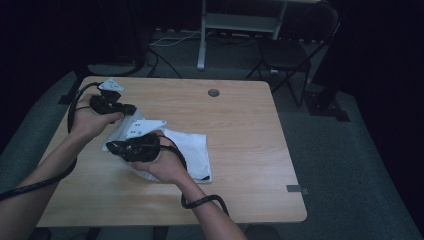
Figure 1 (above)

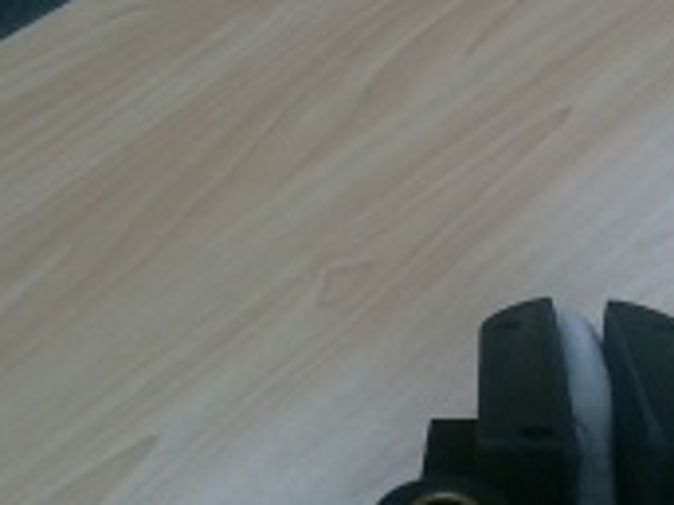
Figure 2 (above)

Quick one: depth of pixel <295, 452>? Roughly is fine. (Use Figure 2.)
roughly 25 centimeters
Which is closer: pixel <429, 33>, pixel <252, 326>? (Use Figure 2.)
pixel <252, 326>
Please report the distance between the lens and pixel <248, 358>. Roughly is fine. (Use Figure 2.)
roughly 27 centimeters
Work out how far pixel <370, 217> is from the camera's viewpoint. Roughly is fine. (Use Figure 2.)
roughly 29 centimeters
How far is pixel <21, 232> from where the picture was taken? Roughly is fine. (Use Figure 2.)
roughly 32 centimeters
